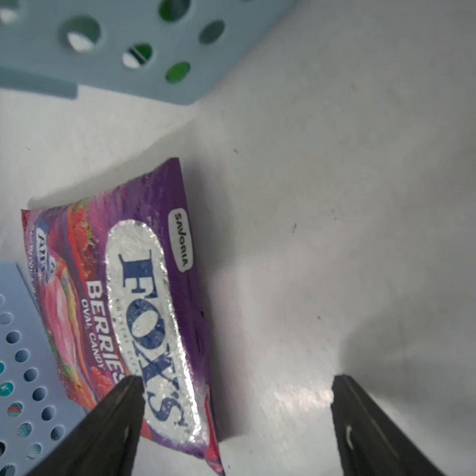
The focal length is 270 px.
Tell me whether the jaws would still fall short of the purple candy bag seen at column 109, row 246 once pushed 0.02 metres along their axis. Yes
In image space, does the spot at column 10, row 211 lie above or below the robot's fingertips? Above
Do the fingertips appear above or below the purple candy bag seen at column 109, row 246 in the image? Below
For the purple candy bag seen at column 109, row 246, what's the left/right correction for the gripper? 5.8 centimetres left
